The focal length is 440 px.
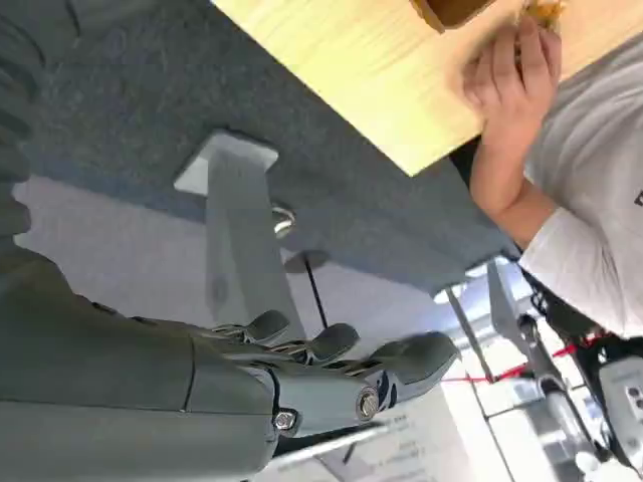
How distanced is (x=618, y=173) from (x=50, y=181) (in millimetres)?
1600

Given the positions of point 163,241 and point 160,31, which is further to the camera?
point 163,241

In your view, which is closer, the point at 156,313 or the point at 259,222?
the point at 259,222

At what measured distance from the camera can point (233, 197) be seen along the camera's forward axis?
1.472 metres

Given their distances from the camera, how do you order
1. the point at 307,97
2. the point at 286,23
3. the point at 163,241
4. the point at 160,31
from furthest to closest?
the point at 163,241 > the point at 307,97 > the point at 160,31 > the point at 286,23

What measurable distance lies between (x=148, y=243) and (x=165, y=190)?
0.401 metres

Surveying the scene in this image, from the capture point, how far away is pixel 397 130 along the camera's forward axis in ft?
1.774

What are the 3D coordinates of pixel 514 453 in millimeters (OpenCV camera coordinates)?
(2295, 2526, 5109)

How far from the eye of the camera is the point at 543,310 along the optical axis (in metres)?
1.819

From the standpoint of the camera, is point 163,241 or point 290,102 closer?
point 290,102

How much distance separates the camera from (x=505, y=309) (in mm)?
3287

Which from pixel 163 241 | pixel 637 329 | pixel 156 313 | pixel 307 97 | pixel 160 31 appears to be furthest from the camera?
pixel 156 313

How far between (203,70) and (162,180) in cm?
51.8

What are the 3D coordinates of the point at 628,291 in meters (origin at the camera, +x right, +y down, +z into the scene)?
(0.474, 0.079, 0.667)

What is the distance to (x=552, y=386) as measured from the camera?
1.717 metres

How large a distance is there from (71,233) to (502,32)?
1.781 metres

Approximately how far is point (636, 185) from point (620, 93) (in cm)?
15.7

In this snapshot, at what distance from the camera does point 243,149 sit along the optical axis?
5.119ft

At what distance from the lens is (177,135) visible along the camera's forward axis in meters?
1.452

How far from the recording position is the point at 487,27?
453 millimetres

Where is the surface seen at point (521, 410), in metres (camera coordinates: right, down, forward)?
(2.422, 2.050, 5.215)

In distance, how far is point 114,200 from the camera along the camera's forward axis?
1648 mm

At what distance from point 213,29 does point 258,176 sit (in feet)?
1.833
